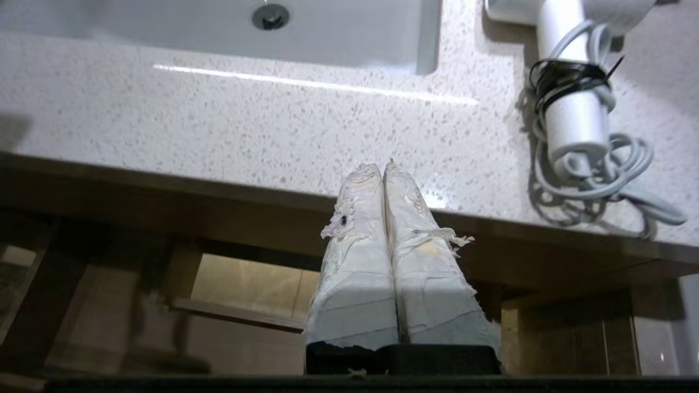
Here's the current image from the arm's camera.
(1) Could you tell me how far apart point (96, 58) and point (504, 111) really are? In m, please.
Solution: 0.409
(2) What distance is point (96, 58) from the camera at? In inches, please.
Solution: 14.0
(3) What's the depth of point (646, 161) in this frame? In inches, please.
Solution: 9.8
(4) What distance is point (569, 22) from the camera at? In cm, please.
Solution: 28.7
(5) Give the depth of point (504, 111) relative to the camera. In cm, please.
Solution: 32.3
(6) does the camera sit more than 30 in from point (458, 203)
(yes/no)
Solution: no
